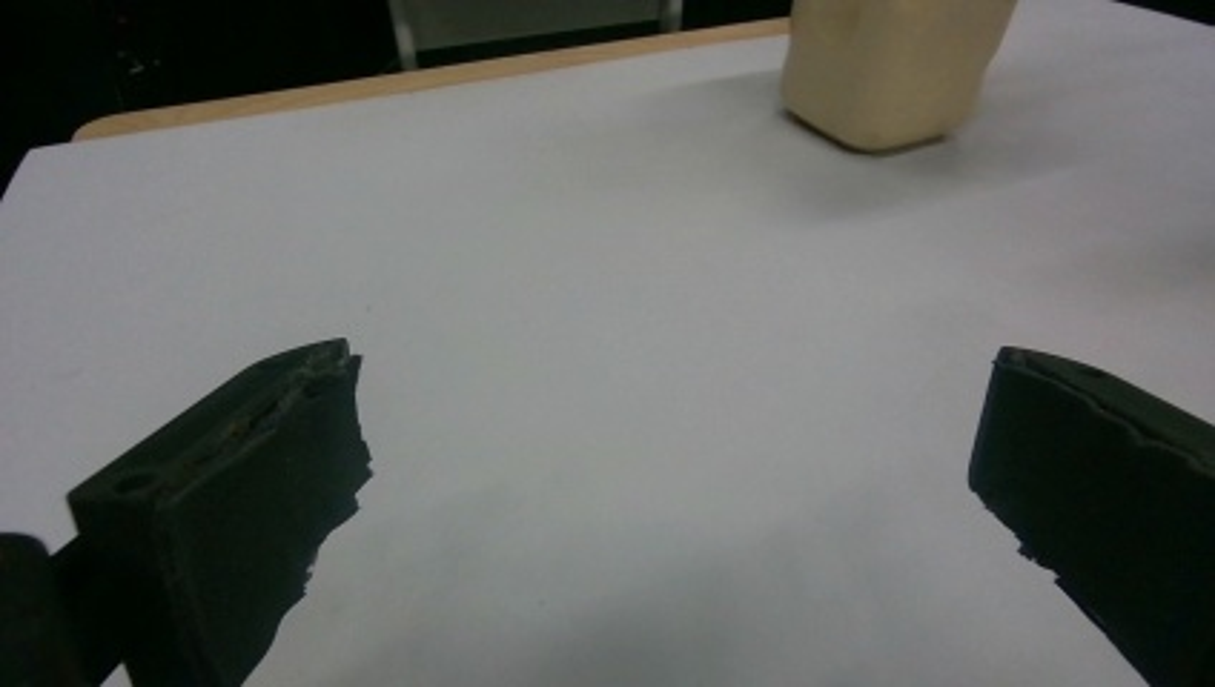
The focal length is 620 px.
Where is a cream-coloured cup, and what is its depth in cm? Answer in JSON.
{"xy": [886, 58], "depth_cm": 28.4}
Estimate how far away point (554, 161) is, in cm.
31.5
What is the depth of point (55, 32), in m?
1.091
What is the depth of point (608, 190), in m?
0.293
